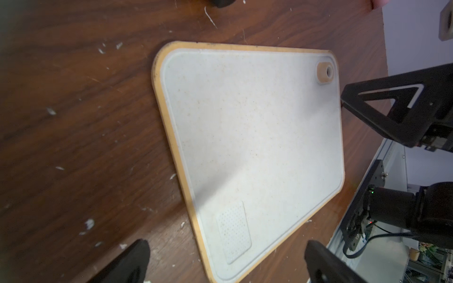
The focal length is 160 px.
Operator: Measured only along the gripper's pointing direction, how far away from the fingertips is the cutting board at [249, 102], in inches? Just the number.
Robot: 3.6
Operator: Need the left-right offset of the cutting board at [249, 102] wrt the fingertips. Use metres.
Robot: right by 0.021
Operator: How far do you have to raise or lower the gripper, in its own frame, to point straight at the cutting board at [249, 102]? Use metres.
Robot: up by 0.058
